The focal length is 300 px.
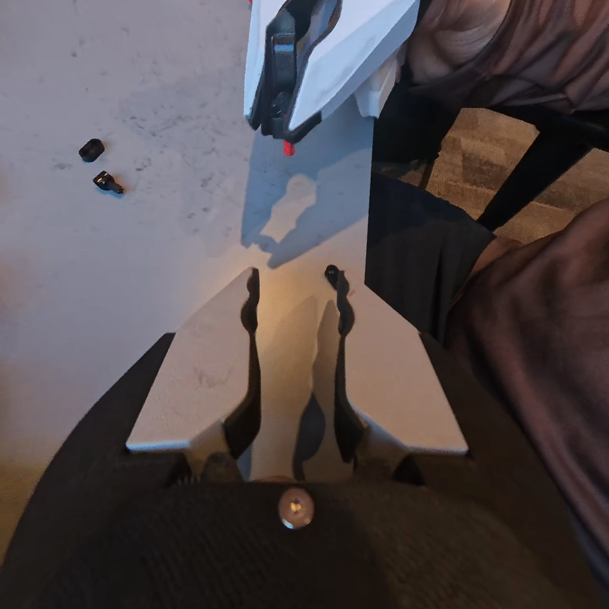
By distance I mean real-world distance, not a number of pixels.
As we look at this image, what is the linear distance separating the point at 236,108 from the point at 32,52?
133 mm

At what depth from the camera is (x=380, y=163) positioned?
1.125m

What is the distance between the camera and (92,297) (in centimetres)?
14.9

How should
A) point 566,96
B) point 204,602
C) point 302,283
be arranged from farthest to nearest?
point 566,96
point 302,283
point 204,602

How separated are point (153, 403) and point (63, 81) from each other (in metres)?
0.234

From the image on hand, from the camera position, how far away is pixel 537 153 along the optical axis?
346 mm

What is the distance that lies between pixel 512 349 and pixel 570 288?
5.3 centimetres

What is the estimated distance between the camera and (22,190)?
15.9cm

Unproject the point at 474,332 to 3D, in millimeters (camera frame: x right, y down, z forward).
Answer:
(132, 22, 235)

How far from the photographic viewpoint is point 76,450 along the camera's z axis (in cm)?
6.2

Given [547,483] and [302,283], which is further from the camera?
[302,283]

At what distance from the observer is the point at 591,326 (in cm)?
17.5

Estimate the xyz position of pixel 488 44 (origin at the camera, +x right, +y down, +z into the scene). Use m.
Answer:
(0.111, -0.157, 0.178)

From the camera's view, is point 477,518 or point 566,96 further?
point 566,96

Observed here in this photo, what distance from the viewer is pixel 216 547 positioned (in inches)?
1.80

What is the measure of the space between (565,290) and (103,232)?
0.286 metres

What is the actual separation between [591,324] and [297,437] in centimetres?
18.0

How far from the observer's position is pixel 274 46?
0.102 metres

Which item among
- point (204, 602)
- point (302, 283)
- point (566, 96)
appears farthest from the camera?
point (566, 96)

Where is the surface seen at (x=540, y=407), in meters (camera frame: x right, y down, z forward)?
(0.140, 0.061, 0.180)

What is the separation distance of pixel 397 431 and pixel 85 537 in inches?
2.38

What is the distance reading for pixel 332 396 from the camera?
156 millimetres

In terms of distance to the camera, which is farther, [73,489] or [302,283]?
[302,283]
